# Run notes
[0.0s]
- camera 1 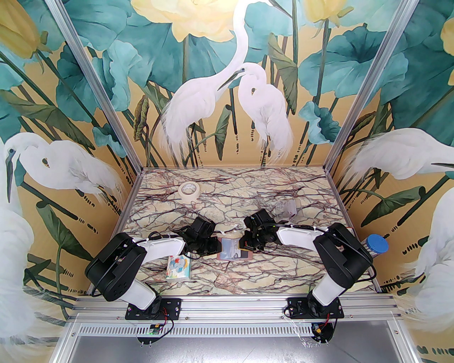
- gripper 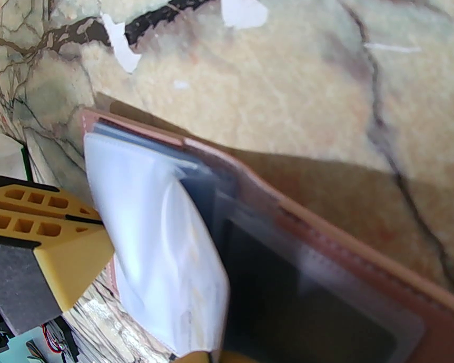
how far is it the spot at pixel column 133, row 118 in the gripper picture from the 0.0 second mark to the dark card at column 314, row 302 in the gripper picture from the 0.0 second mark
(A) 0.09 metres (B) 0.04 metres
A
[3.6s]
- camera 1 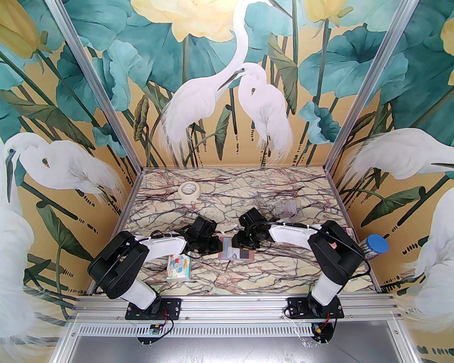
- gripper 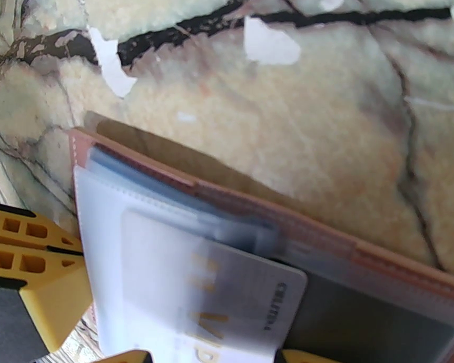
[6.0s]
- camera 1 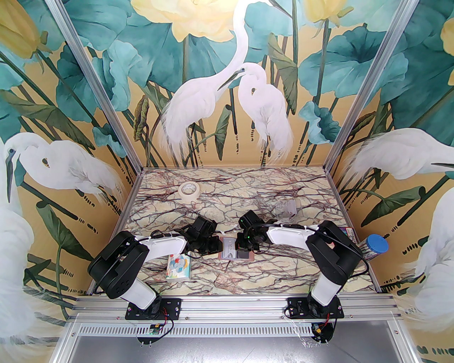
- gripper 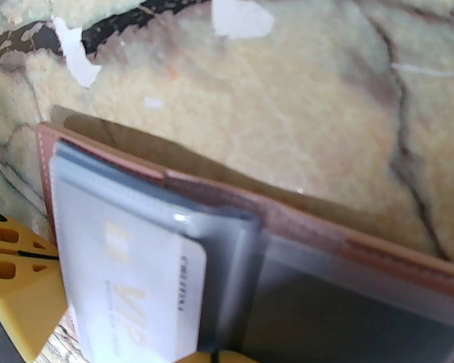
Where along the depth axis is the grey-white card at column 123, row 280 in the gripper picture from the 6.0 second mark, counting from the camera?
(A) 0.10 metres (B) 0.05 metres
A
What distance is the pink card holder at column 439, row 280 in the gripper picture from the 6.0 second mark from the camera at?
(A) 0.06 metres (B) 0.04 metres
A
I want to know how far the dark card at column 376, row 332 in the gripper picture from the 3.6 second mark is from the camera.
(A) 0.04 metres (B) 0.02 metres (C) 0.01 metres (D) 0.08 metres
D
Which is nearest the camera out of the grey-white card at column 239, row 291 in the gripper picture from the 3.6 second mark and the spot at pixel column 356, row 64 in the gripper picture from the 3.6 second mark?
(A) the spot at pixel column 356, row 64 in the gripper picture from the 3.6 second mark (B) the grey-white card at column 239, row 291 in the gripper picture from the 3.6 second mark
A
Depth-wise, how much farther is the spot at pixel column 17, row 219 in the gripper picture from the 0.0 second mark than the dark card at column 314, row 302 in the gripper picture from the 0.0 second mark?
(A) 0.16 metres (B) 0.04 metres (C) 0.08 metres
B
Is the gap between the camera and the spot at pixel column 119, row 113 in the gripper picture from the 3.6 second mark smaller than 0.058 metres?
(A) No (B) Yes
A
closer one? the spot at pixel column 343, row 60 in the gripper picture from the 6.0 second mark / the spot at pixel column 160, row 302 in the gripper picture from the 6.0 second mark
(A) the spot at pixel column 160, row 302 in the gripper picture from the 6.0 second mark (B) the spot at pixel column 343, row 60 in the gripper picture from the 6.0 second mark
B
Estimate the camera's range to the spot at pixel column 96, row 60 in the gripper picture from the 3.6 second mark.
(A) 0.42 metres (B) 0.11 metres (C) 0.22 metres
B
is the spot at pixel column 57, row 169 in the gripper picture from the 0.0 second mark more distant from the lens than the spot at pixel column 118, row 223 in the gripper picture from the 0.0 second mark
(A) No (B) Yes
B
